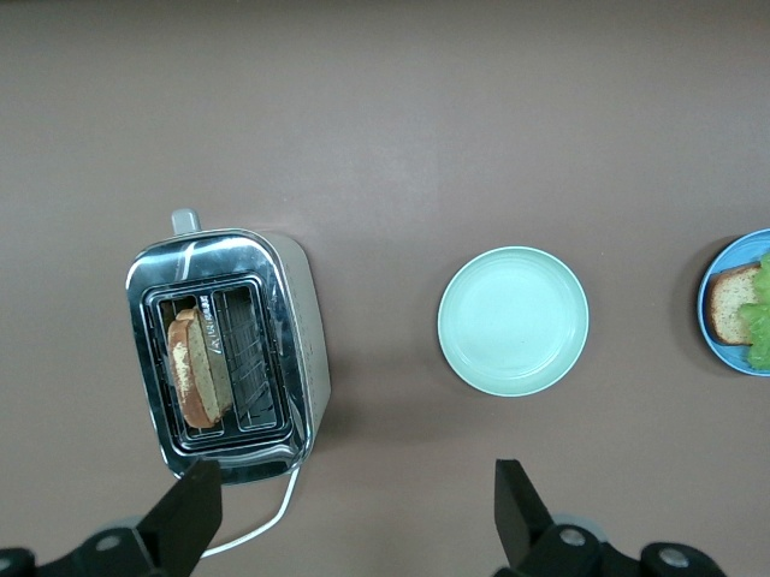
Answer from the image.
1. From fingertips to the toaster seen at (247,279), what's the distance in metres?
approximately 0.305 m
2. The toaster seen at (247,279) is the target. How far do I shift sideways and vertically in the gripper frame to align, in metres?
left: 0.122 m / up: 0.052 m
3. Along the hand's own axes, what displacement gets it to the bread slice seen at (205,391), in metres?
left: 0.153 m / down: 0.046 m / forward: 0.245 m
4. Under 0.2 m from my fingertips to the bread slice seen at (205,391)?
no
